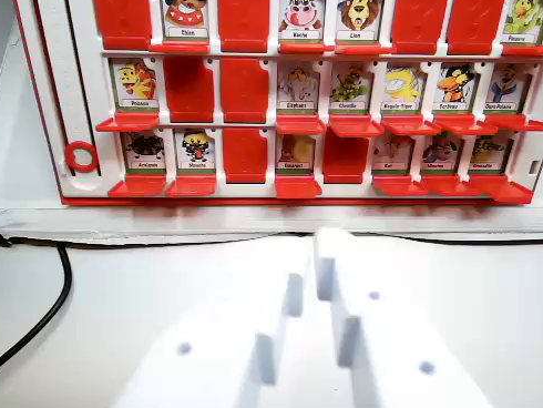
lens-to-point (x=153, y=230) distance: 26 centimetres.
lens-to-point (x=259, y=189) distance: 25 centimetres.
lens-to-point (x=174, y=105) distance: 23 centimetres.
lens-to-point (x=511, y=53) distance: 22 centimetres.
